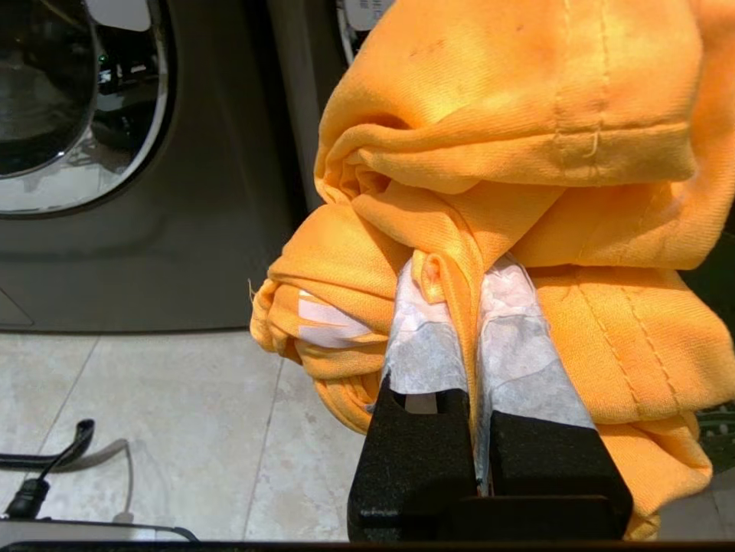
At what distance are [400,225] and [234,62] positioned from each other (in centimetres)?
48.3

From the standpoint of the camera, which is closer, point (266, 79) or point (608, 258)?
point (608, 258)

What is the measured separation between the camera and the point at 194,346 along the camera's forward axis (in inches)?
34.79

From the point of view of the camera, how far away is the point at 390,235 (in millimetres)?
146

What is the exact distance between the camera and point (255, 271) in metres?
0.767

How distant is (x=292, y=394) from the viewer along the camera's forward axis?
0.810 m

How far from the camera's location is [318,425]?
2.529 feet

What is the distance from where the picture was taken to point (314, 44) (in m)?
0.481

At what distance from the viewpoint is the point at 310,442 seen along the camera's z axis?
0.753 meters

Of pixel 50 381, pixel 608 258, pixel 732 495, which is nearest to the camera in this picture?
pixel 608 258

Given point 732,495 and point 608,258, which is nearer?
point 608,258

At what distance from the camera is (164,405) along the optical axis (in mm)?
813

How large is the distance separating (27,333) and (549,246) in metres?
1.015

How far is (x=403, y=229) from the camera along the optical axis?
134 mm

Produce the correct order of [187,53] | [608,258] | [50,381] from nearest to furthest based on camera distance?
[608,258] → [187,53] → [50,381]

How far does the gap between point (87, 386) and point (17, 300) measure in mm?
171

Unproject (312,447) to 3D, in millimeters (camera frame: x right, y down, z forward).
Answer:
(-80, 255, 749)

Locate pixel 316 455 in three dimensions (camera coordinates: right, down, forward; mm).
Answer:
(-74, 265, 740)

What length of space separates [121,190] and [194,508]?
0.436 metres

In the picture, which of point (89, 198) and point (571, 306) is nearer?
point (571, 306)

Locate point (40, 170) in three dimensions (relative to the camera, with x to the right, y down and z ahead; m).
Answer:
(-0.385, -0.125, 0.624)

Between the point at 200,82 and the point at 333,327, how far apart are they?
48.4 cm

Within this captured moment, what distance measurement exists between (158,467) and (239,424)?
12.2 centimetres
